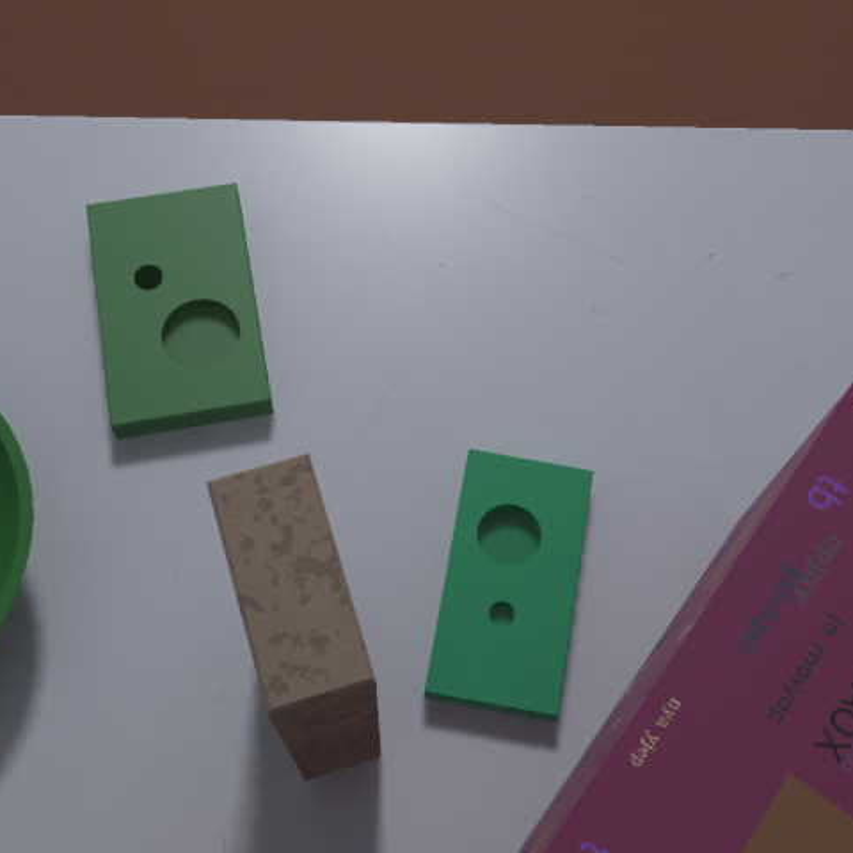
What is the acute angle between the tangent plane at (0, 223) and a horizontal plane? 0°
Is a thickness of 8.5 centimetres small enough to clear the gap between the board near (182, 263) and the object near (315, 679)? No
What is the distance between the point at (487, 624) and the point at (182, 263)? 14.5 centimetres
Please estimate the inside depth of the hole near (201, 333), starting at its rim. 0.5 centimetres
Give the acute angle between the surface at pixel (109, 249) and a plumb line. 90°
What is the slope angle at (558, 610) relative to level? 0°
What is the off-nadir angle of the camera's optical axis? 22°
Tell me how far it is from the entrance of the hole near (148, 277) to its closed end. 0.9 centimetres
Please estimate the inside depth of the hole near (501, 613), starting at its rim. 0.4 centimetres
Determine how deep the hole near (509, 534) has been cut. 0.6 centimetres
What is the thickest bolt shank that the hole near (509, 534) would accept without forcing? 1.9 centimetres
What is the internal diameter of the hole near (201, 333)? 2.4 centimetres
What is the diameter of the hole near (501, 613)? 0.7 centimetres
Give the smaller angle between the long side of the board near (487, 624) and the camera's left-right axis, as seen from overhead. 80°
